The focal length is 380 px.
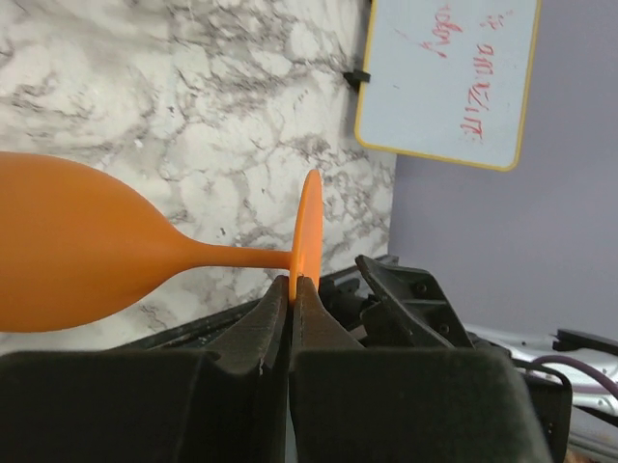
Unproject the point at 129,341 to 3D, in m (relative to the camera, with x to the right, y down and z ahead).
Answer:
(-0.164, 0.095, 0.339)

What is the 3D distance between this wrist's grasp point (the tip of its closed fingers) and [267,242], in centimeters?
34.3

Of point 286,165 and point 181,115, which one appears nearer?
point 181,115

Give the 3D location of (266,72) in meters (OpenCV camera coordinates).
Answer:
(-0.053, -0.191, 0.440)

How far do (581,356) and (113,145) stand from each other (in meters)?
0.54

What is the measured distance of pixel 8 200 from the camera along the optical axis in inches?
5.24

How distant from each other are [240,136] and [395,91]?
0.30 meters

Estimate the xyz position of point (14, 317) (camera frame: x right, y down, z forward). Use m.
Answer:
(-0.113, 0.031, 0.143)

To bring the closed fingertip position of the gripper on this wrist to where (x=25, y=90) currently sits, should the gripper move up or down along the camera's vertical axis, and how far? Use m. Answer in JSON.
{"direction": "up", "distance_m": 0.115}

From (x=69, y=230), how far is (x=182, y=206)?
0.23 meters

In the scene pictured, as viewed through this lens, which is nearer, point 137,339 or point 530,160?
point 137,339

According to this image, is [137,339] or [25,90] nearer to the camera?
[25,90]

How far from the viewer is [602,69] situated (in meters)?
0.66

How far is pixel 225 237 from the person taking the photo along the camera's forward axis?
42.3 cm

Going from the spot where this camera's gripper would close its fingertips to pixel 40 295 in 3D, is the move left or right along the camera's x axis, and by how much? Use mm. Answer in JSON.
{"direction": "left", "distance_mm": 95}

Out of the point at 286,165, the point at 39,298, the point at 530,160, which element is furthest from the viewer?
the point at 530,160

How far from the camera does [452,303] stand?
84.5cm

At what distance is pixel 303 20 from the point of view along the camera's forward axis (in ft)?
1.59

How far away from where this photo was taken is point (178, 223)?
0.36m

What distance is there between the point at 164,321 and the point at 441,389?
0.38m

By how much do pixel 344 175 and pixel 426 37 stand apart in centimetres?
25.5

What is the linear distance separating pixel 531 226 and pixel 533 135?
17.6 centimetres

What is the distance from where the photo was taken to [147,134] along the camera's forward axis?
32.4cm

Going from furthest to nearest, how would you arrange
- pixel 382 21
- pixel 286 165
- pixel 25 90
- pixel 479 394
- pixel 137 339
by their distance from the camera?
pixel 382 21 > pixel 286 165 > pixel 137 339 > pixel 25 90 > pixel 479 394

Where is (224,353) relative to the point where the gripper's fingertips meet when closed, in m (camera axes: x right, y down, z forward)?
(-0.011, 0.005, -0.074)

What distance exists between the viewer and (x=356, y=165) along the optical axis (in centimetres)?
67.3

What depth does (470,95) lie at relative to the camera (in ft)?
2.01
